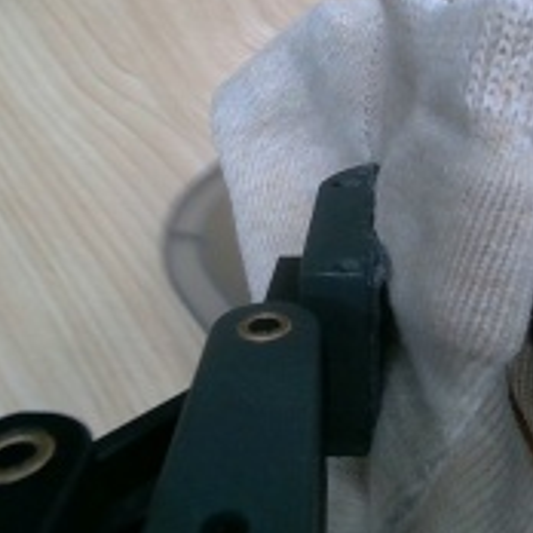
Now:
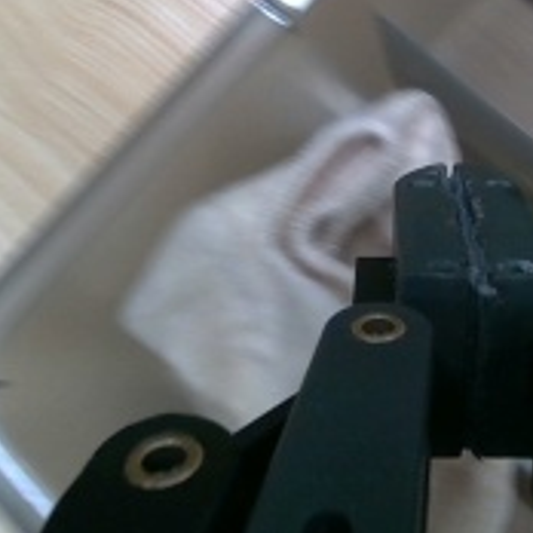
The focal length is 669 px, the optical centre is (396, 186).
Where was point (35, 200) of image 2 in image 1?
[174, 183]
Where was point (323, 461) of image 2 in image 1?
on the gripper
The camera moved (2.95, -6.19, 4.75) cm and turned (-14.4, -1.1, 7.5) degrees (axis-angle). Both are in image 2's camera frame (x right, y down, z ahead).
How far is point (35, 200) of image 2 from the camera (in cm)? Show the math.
Same point in image 1: (174, 183)
Lens distortion: small
With the camera's turn undone = (174, 183) rotated by (14.4, 1.1, -7.5) degrees = (173, 42)
Disparity in y = 42 - 200 = -158 px
Pixels from centre = 42 - 186 = -144 px
Depth = (focal length * move down - pixels from centre * move ahead) / disparity = (669 * (-6.19) - (-144) * 4.75) / (-158) = (-4141.11 - (-684)) / (-158) = -3457.11 / (-158) = 21.9 cm
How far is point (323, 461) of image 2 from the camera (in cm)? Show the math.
Same point in image 1: it moves with the camera, so can't triangulate
Depth ≈ 5.3 cm
